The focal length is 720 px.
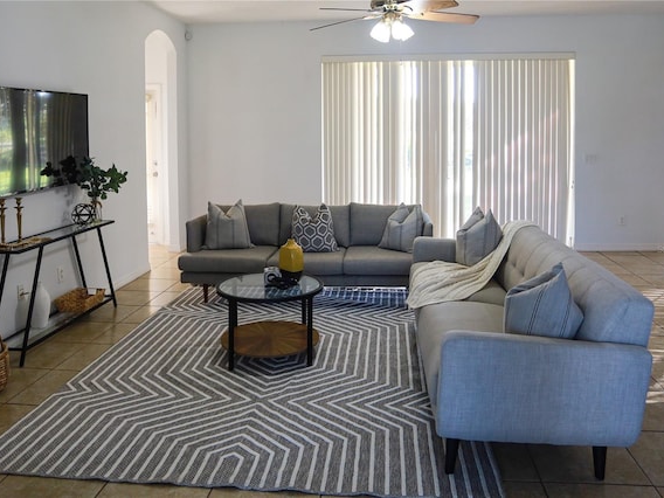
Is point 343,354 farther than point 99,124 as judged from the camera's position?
No

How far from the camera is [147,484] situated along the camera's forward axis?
2.96m

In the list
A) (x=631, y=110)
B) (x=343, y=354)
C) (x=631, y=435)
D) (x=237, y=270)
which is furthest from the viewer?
(x=631, y=110)

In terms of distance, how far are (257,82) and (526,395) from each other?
648cm

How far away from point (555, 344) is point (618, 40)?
6584 millimetres

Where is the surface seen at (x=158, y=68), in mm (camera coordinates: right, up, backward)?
(-2144, 2231, -8933)

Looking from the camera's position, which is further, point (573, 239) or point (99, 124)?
point (573, 239)

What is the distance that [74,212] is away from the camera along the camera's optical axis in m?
5.69

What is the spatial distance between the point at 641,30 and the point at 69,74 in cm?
630

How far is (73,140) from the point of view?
18.2 ft

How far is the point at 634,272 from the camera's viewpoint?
23.9 ft

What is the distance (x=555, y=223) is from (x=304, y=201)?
301 cm

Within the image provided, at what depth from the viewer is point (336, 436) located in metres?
3.42

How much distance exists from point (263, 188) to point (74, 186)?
3288 mm

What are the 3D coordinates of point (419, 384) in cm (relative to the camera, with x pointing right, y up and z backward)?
(49, -77, -411)

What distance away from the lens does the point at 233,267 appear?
5.89m

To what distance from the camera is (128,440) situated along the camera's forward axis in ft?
11.1

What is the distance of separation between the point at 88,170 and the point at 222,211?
1323 millimetres

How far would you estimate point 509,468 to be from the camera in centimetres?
311

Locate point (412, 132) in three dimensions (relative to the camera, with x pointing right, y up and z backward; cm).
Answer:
(94, 137, -854)

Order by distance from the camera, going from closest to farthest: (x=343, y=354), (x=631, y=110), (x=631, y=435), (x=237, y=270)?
1. (x=631, y=435)
2. (x=343, y=354)
3. (x=237, y=270)
4. (x=631, y=110)

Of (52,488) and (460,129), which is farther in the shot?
(460,129)

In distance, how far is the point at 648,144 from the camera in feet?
27.9
